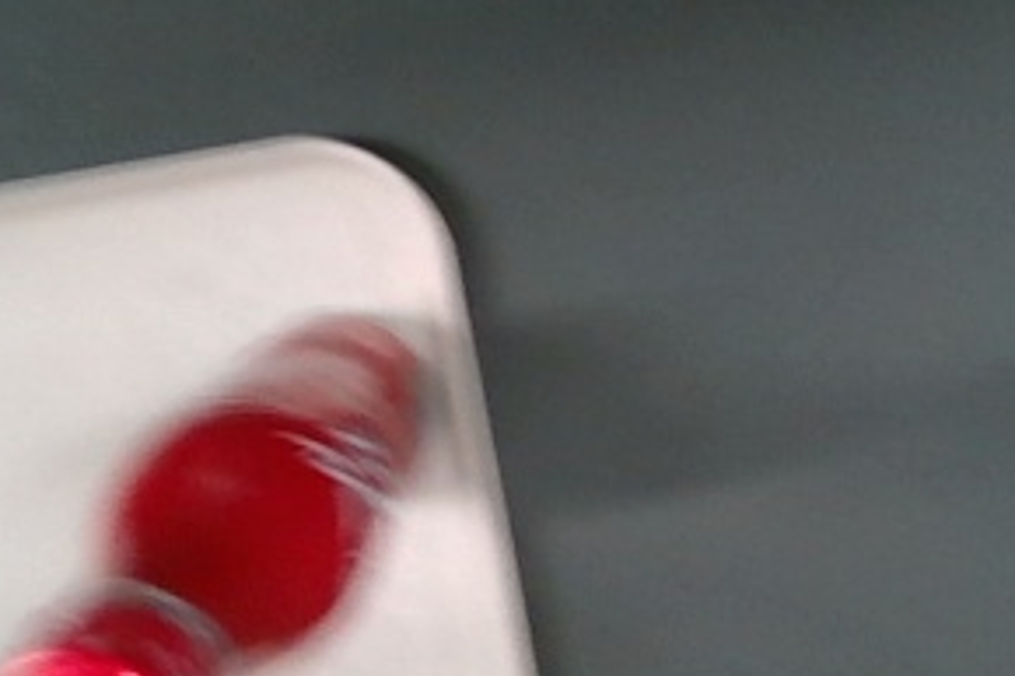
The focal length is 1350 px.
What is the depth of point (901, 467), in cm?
36.9
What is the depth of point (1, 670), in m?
0.369
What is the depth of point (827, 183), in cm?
35.5
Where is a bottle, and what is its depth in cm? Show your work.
Pixel: (246, 520)
Endpoints: (128, 480), (291, 643)
Size in the image = √((291 - 128)² + (643 - 480)²) = 231 px
Actual size ≈ 4.4 cm
Depth = focal length · actual size / size in the image = 1350 · 4.4 / 231 = 25.7 cm
